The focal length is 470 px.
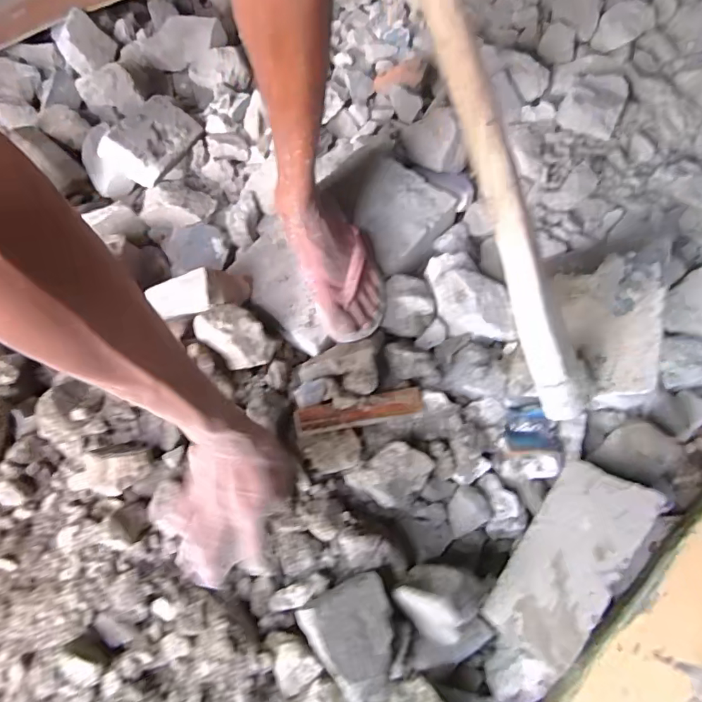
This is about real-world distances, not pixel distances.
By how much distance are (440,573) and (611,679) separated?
202mm

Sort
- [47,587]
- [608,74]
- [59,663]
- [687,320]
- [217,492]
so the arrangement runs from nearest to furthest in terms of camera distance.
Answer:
[217,492]
[59,663]
[47,587]
[687,320]
[608,74]

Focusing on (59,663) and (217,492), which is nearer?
(217,492)

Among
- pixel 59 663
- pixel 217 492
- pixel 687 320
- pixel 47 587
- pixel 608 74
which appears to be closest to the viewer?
pixel 217 492

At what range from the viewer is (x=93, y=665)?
0.485 meters

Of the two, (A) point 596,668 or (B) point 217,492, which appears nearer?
(B) point 217,492

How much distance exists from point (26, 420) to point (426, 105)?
0.825 meters

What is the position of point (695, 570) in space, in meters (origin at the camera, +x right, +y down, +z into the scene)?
(0.386, 0.247, 0.528)

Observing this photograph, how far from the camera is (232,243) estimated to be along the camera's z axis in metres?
0.795

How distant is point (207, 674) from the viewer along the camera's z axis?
49.8 cm

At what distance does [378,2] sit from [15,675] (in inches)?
50.41

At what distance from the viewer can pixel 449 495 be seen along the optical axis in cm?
61.3

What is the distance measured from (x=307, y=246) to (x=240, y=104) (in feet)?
1.451

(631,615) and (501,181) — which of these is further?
(631,615)

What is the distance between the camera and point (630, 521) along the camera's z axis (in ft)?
1.694

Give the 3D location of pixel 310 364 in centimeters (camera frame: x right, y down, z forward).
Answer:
(-5.5, 1.8, 63.3)

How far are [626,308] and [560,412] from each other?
166mm

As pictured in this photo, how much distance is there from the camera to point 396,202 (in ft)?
2.419

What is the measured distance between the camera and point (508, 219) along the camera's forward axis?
1.511 feet

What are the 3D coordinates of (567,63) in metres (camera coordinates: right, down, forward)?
(0.404, -0.537, 0.878)

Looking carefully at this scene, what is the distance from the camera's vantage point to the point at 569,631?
0.499 metres

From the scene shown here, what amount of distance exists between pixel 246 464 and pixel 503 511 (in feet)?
1.083

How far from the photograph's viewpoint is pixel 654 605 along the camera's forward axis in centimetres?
51.7
